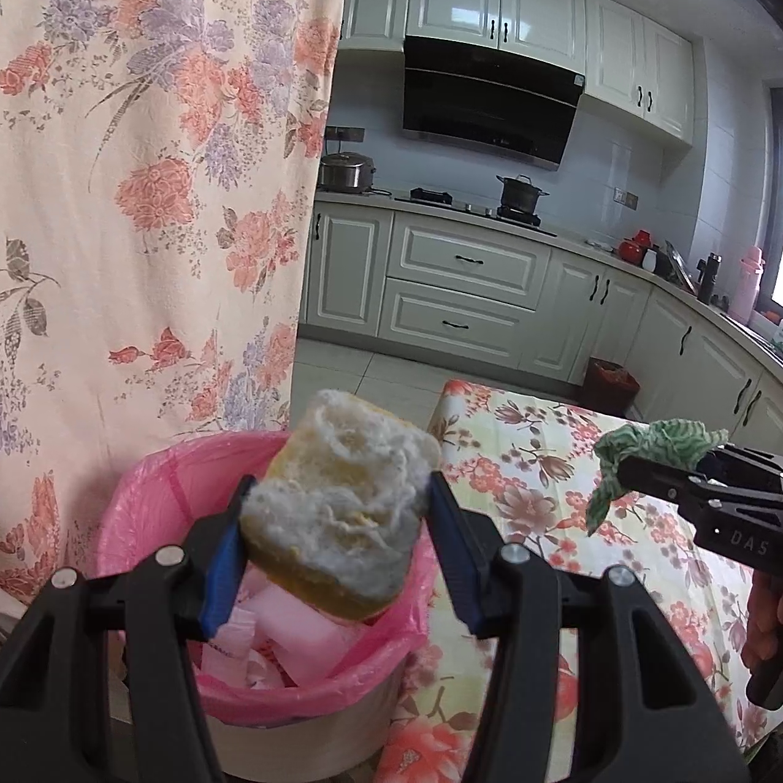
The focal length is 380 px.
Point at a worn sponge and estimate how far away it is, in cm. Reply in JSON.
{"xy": [329, 523], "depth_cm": 9.8}
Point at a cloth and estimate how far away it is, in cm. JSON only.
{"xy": [656, 446], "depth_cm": 16.1}
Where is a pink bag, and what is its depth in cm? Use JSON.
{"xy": [186, 482], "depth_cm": 31.6}
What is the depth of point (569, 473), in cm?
42.5
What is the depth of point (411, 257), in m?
1.660
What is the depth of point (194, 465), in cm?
31.4
